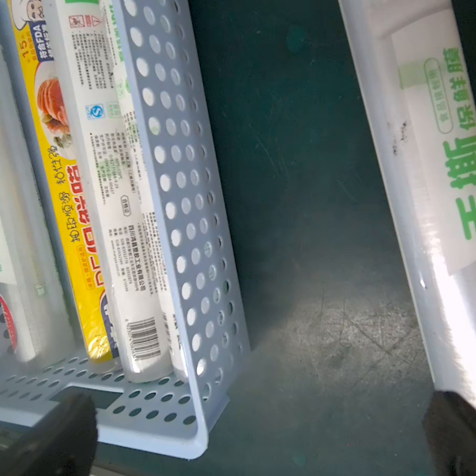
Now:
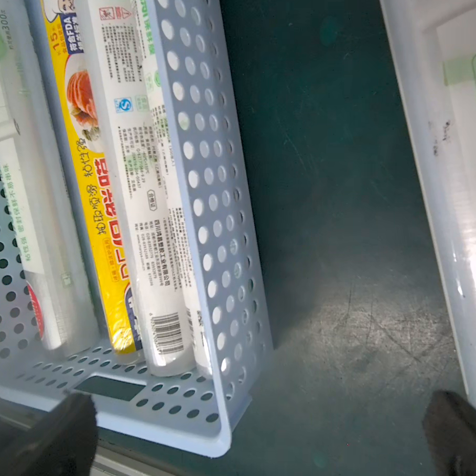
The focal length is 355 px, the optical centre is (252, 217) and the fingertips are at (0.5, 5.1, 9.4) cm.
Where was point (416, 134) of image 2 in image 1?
[377, 135]
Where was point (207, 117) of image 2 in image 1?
[179, 122]
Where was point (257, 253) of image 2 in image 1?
[232, 255]
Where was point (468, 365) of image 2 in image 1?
[433, 353]
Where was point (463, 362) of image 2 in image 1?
[428, 351]
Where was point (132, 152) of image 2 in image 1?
[104, 158]
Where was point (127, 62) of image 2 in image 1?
[98, 69]
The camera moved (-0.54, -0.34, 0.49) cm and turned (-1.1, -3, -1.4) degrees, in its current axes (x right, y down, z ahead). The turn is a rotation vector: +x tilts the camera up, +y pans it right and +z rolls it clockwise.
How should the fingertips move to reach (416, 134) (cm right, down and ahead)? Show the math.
In image 1: (377, 135)
Lens distortion: small
Corrected for the turn = (377, 135) rotated by (1.1, 3, 1.4) degrees = (401, 129)
Shift in x = 401 - 416 = -15 px
Pixels from centre = 401 - 252 = 149 px
Depth = (focal length * move right - pixels from centre * move ahead) / shift = (355 * (-0.54) - 149 * 0.49) / (-15) = (-191.7 - 73.01) / (-15) = -264.71 / (-15) = 17.6 cm
Right of the camera ~ 8.2 cm
Down from the camera ~ -3.8 cm
From the fingertips = (right, down, depth) - fingertips = (8.2, -3.8, 17.6) - (0.5, 5.1, 9.4) = (7.7, -8.9, 8.2) cm
Between the fingers? no
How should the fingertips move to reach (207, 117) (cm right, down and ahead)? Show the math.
In image 1: (179, 122)
Lens distortion: small
Corrected for the turn = (179, 122) rotated by (1.1, 3, 1.4) degrees = (200, 114)
Shift in x = 200 - 207 = -7 px, too small to triangulate
Depth by eye ~ 21.0 cm
Right of the camera ~ -2.7 cm
Down from the camera ~ -5.5 cm
From the fingertips = (right, down, depth) - fingertips = (-2.7, -5.5, 21.0) - (0.5, 5.1, 9.4) = (-3.2, -10.6, 11.6) cm
Between the fingers? no
